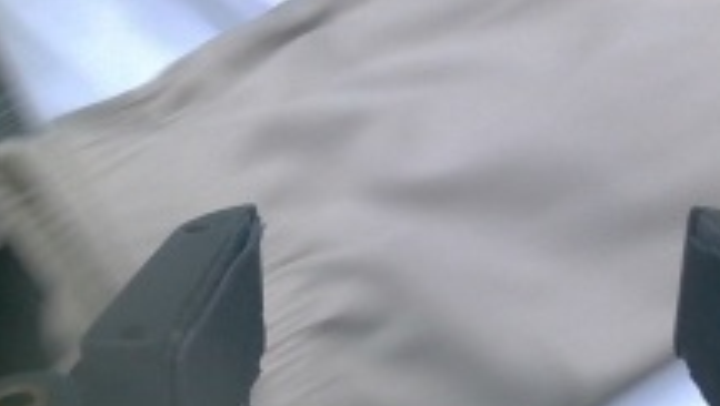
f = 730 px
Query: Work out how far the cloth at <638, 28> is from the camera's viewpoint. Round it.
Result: 21 cm.
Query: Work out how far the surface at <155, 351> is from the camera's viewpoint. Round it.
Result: 7 cm.
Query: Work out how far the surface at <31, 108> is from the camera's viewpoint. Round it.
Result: 24 cm.
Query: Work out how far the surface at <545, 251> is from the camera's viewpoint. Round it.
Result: 18 cm.
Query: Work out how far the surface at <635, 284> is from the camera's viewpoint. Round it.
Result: 17 cm.
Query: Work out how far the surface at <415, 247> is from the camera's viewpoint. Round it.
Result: 18 cm.
